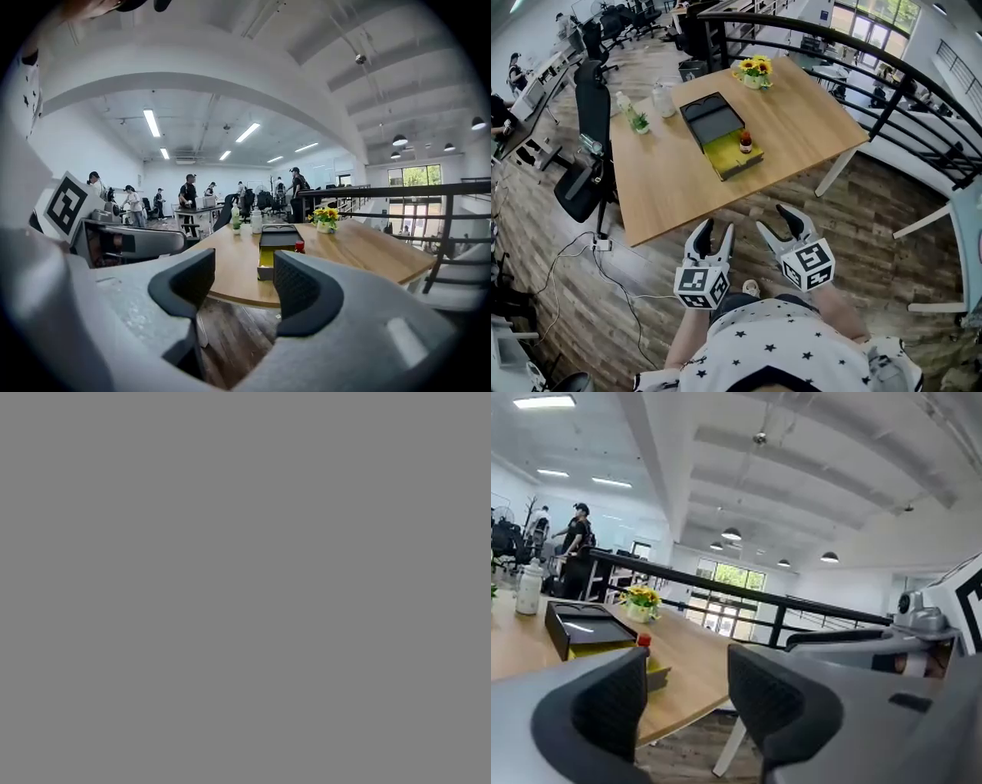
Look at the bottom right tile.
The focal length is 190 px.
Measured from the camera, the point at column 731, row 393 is 194.8 centimeters away.
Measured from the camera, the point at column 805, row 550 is 674.4 centimeters away.
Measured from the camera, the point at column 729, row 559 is 625.6 centimeters away.
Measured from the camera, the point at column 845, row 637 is 16.2 centimeters away.
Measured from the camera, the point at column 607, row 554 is 120.4 centimeters away.
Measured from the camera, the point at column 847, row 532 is 597.2 centimeters away.
